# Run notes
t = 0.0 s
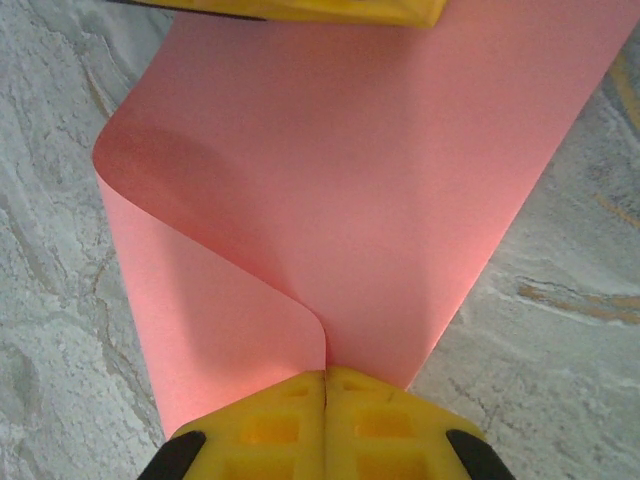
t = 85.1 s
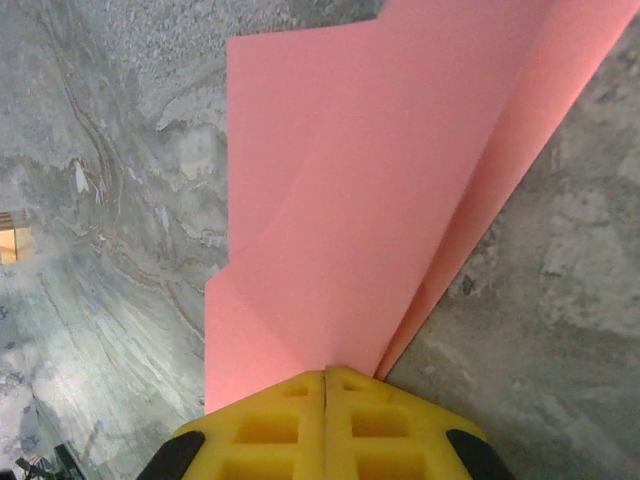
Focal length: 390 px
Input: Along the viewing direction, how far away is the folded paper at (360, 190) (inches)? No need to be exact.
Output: Measured from the camera, the folded paper at (360, 190) is 3 inches away.
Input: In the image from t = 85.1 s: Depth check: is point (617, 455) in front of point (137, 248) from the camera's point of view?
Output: Yep.
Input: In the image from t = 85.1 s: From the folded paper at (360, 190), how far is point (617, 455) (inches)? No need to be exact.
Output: The distance from the folded paper at (360, 190) to point (617, 455) is 2 inches.
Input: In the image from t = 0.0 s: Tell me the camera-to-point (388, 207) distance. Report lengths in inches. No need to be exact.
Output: Relative to the camera, point (388, 207) sits at a depth of 3 inches.
